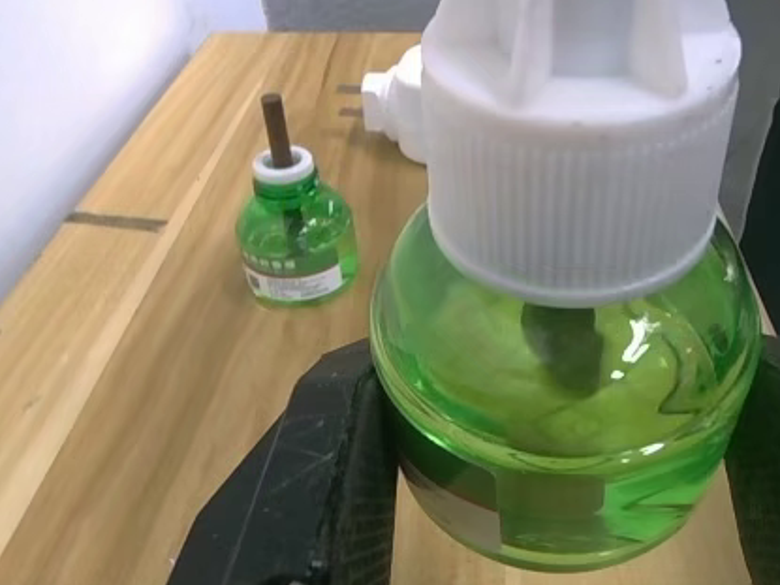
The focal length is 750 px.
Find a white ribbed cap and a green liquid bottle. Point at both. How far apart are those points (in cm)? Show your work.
White ribbed cap: at (581, 47), depth ≈ 5.7 cm
Green liquid bottle: at (564, 439), depth ≈ 7.0 cm
Difference in the image plane ≈ 3.3 cm
Depth difference = 7.0 − 5.7 = 1.3 cm
Straight-line distance = √(difference in the image plane² + depth difference²) = √(3.3² + 1.3²) = 3.5 cm
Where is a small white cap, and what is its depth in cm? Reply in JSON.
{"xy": [267, 175], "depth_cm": 26.2}
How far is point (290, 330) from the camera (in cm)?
27.1
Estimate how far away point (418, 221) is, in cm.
7.8
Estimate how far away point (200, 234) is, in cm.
32.4
